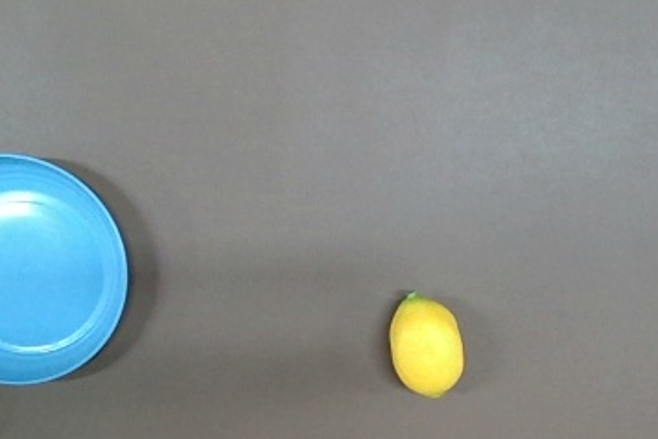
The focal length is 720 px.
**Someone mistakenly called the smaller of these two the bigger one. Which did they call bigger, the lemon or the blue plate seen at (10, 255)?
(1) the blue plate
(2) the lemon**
2

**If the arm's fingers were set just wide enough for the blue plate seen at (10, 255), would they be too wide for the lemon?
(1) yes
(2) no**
1

